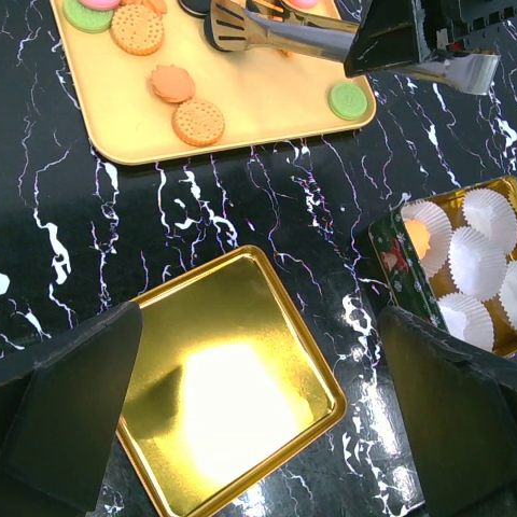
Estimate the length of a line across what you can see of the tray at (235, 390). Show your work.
Physical size ≈ 17.8 cm
Opposite edges: (160, 286), (263, 476)
Size in pixels = sqrt((263 - 160)^2 + (476 - 286)^2) = 216 px
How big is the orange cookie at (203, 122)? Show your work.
Physical size ≈ 4.9 cm
Opposite edges: (172, 122), (224, 122)
Size in pixels = 224 - 172 = 52 px
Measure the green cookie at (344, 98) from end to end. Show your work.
Physical size ≈ 4.5 cm
Opposite edges: (333, 87), (362, 116)
Size in pixels = sqrt((362 - 333)^2 + (116 - 87)^2) = 41 px
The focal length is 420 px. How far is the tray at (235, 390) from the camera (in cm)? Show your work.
Depth = focal length * physical size / size in pixels = 420 * 17.8 / 216 = 34.6 cm
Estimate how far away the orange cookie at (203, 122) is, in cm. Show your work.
Depth = focal length * physical size / size in pixels = 420 * 4.9 / 52 = 39.6 cm
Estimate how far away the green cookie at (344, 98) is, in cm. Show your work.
Depth = focal length * physical size / size in pixels = 420 * 4.5 / 41 = 46.1 cm
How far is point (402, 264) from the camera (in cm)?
39.9
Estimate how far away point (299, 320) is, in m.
0.380
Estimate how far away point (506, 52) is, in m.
0.590
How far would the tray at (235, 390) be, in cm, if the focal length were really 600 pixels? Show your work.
Depth = focal length * physical size / size in pixels = 600 * 17.8 / 216 = 49.4 cm
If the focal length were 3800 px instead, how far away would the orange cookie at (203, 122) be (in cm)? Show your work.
Depth = focal length * physical size / size in pixels = 3800 * 4.9 / 52 = 358.1 cm
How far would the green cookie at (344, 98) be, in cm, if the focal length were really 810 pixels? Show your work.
Depth = focal length * physical size / size in pixels = 810 * 4.5 / 41 = 88.9 cm
